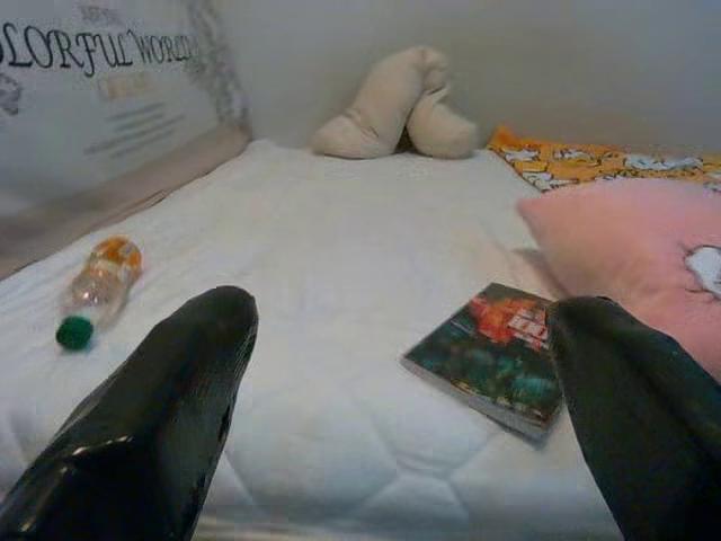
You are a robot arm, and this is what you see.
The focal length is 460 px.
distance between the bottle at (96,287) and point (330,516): 341 mm
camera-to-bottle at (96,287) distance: 493 mm
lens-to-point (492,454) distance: 373 mm
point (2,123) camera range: 609 mm
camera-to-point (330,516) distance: 375 mm
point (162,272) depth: 607 mm
